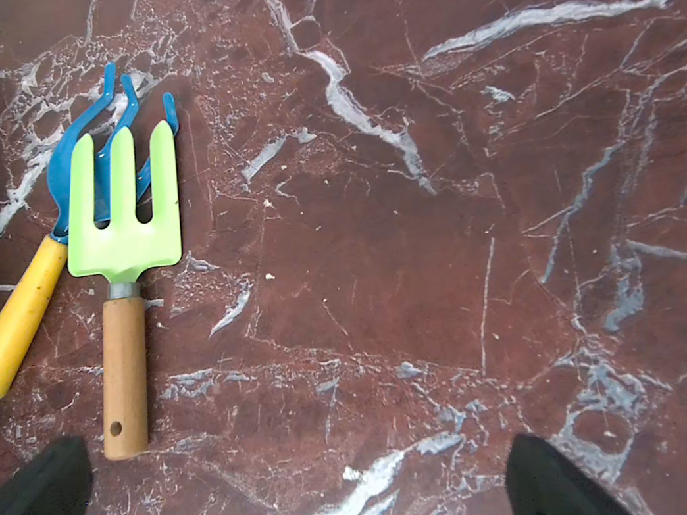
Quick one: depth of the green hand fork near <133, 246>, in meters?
0.274
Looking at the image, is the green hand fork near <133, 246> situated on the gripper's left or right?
left
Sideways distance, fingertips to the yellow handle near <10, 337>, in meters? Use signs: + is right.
-0.180
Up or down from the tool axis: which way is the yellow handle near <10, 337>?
down
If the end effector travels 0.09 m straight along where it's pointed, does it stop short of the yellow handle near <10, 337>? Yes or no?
Yes
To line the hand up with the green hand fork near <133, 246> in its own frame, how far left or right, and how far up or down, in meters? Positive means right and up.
[-0.102, -0.056]
